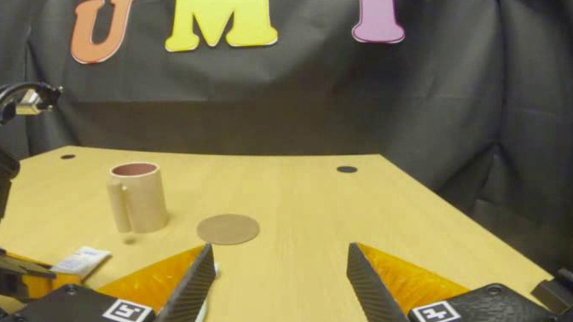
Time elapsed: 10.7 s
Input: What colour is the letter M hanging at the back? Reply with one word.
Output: Yellow
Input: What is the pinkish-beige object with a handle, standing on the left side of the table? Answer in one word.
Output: Mug
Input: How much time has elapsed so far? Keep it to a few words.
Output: 10.7 seconds
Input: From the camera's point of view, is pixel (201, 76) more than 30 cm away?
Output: Yep.
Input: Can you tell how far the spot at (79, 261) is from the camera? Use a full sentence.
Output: The z-distance from the camera to the spot at (79, 261) is 23.7 cm.
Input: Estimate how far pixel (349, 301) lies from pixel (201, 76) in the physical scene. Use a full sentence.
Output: Pixel (349, 301) lies at a distance from pixel (201, 76) of about 73.6 cm.
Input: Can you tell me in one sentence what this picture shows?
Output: A gripper with orange and black fingers reaches over a light wooden table holding a mug and a flat brown disc, with colourful letters hanging on a black cloth behind it.
